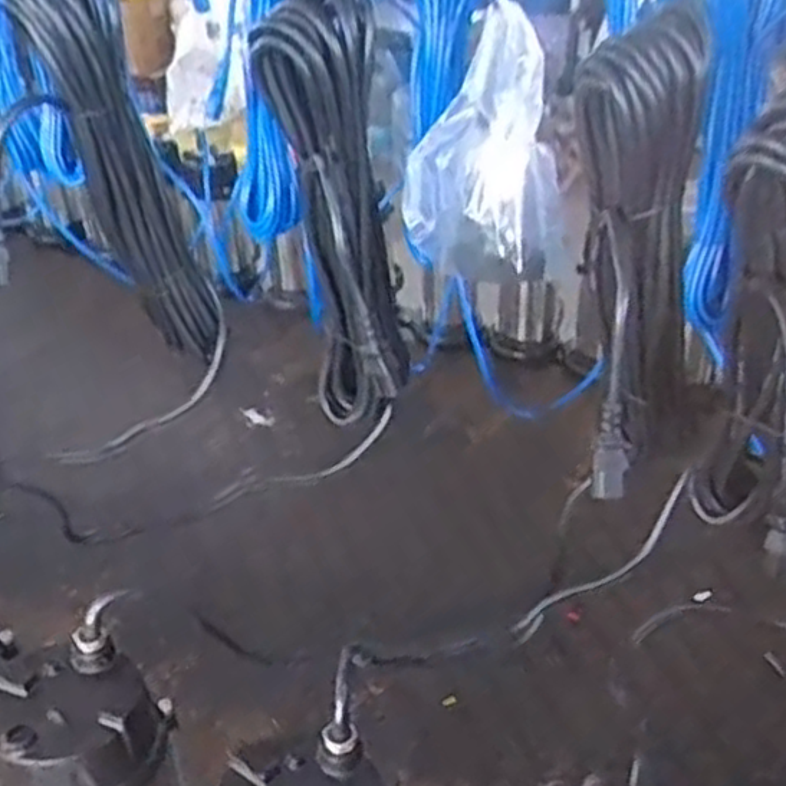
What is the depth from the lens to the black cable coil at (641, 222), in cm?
66.7
